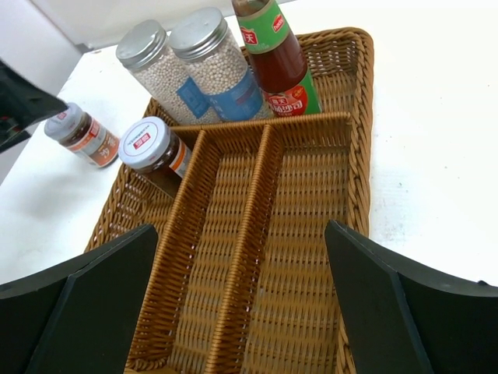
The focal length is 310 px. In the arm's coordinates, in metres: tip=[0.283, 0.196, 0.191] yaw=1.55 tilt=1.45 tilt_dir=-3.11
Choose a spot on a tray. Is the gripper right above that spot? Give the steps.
Tray: at (241, 299)
Going straight down, the gripper lands at: (316, 300)
Gap right in the image ≈ -0.060 m
Gap up in the image ≈ 0.000 m
Image right, in the arm's axes = (cos(yaw), sin(yaw)) = (cos(1.55), sin(1.55)) = (0.021, 1.000)
Image up, in the arm's axes = (-sin(yaw), cos(yaw)) = (-1.000, 0.021)
Move = gap right × image right + gap up × image up = -0.060 × (0.021, 1.000) + 0.000 × (-1.000, 0.021) = (-0.001, -0.060) m
New position = tip + move = (0.283, 0.196) + (-0.001, -0.060) = (0.282, 0.136) m
Distance to move = √((-0.001)² + (-0.060)²) = 0.060 m
Lined up (within 0.02 m)? 0.060 ≥ 0.02, so no
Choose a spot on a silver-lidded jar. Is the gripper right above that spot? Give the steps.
Silver-lidded jar: at (203, 42)
Going straight down, the gripper lands at: (316, 300)
Gap right in the image ≈ -0.041 m
Gap up in the image ≈ 0.192 m
Image right, in the arm's axes = (cos(yaw), sin(yaw)) = (cos(1.55), sin(1.55)) = (0.021, 1.000)
Image up, in the arm's axes = (-sin(yaw), cos(yaw)) = (-1.000, 0.021)
Move = gap right × image right + gap up × image up = -0.041 × (0.021, 1.000) + 0.192 × (-1.000, 0.021) = (-0.193, -0.037) m
New position = tip + move = (0.283, 0.196) + (-0.193, -0.037) = (0.090, 0.159) m
Distance to move = √((-0.193)² + (-0.037)²) = 0.197 m
Lined up (within 0.02 m)? 0.197 ≥ 0.02, so no
